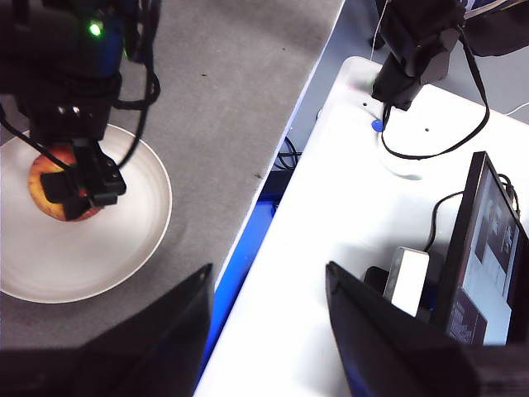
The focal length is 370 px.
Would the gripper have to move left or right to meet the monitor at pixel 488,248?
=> Right
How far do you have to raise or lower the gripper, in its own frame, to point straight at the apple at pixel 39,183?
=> Down: 3.8 cm
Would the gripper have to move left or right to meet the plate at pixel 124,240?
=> Left
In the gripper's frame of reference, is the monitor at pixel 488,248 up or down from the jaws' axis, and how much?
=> Down: 9.2 cm
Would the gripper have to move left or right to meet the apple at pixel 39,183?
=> Left
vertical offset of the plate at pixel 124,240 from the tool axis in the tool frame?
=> Down: 10.9 cm
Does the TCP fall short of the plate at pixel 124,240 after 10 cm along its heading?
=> Yes
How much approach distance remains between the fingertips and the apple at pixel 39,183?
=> About 22.0 cm
